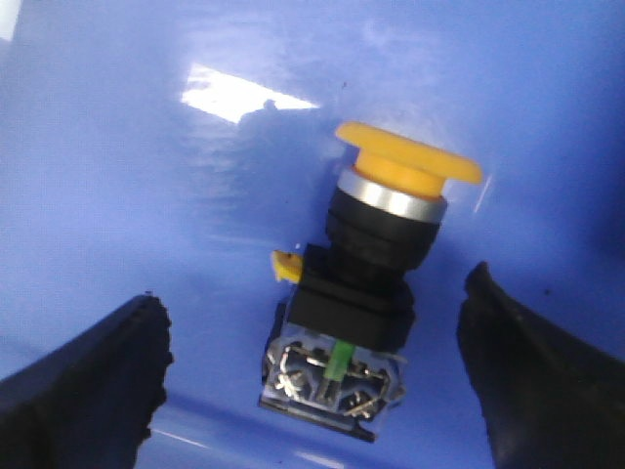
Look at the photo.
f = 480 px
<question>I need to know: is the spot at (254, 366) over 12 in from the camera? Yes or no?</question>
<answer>no</answer>
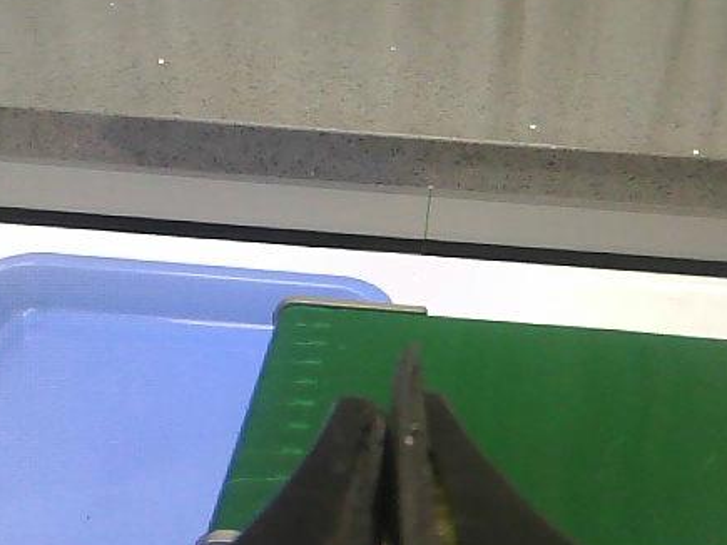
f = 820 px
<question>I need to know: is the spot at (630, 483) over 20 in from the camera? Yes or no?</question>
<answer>no</answer>
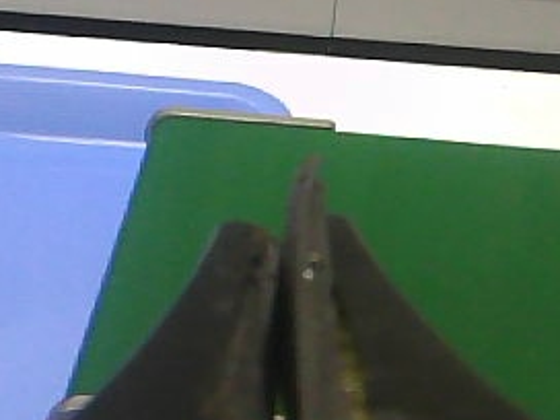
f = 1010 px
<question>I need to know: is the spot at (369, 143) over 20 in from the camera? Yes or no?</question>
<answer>no</answer>
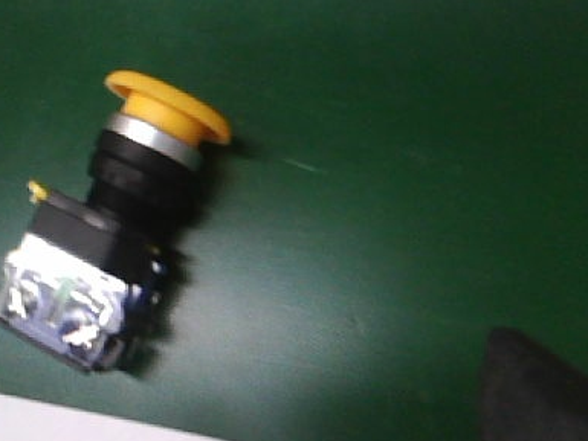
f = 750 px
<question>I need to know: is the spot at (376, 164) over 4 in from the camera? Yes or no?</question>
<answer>yes</answer>
